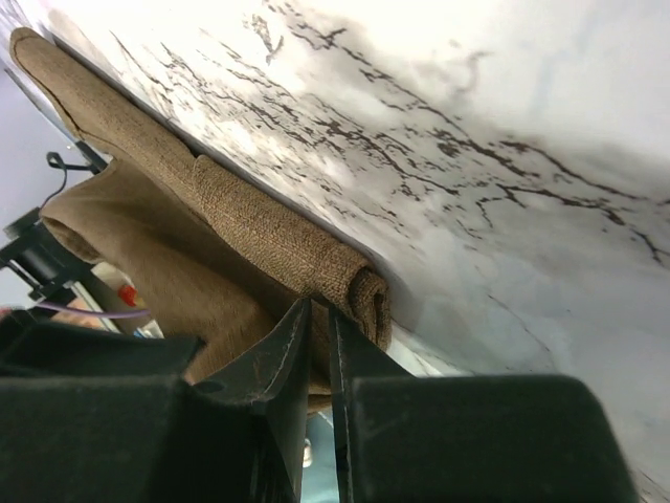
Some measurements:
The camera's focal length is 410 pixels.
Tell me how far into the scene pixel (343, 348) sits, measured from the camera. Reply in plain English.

Along the camera's viewing axis, pixel (343, 348) is 0.098 m out.

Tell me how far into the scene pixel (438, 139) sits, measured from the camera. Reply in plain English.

Along the camera's viewing axis, pixel (438, 139) is 0.063 m out.

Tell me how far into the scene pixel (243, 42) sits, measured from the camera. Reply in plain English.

Along the camera's viewing axis, pixel (243, 42) is 0.083 m out.

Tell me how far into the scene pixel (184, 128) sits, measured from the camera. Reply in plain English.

Along the camera's viewing axis, pixel (184, 128) is 0.154 m out.

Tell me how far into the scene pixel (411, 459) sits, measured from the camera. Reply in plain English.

Along the camera's viewing axis, pixel (411, 459) is 0.030 m out.

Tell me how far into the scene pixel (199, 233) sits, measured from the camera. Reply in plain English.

Along the camera's viewing axis, pixel (199, 233) is 0.194 m out.

